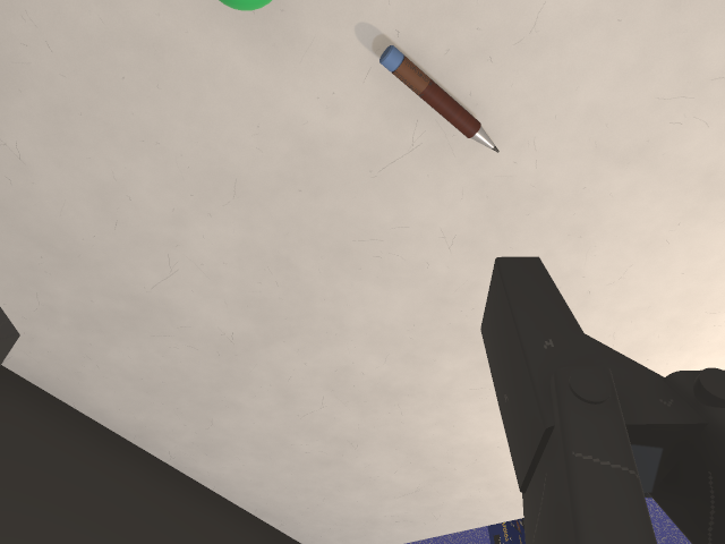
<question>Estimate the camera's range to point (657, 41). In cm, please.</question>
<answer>30.2 cm</answer>
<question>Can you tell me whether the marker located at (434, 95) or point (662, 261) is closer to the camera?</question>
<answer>the marker located at (434, 95)</answer>
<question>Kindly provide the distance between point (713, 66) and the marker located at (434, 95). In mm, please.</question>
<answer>170 mm</answer>
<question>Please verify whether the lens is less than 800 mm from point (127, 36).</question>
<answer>yes</answer>
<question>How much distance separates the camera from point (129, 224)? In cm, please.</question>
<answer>39.6 cm</answer>
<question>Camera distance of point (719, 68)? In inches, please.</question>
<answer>12.3 in</answer>
